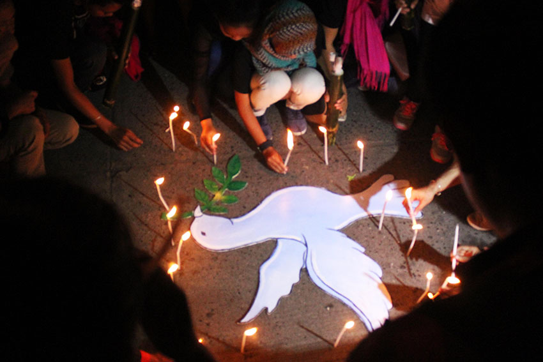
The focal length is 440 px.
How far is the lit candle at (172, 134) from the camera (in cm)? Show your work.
Endpoints: (174, 111), (172, 150)
Real size ~ 26.4 cm
Size in the image = sqrt((174 - 172)**2 + (150 - 111)**2) = 39 px
Depth = focal length * real size / size in the image = 440 * 26.4 / 39 = 297.8 cm
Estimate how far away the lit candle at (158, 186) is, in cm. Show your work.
Endpoints: (160, 177), (166, 211)
Real size ~ 22.3 cm
Size in the image = sqrt((166 - 160)**2 + (211 - 177)**2) = 35 px
Depth = focal length * real size / size in the image = 440 * 22.3 / 35 = 280.3 cm
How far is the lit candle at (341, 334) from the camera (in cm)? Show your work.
Endpoints: (354, 321), (333, 345)
Real size ~ 16.2 cm
Size in the image = sqrt((354 - 333)**2 + (345 - 321)**2) = 32 px
Depth = focal length * real size / size in the image = 440 * 16.2 / 32 = 222.8 cm
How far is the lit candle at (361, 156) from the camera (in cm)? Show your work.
Endpoints: (359, 140), (362, 172)
Real size ~ 21.8 cm
Size in the image = sqrt((362 - 359)**2 + (172 - 140)**2) = 32 px
Depth = focal length * real size / size in the image = 440 * 21.8 / 32 = 299.8 cm
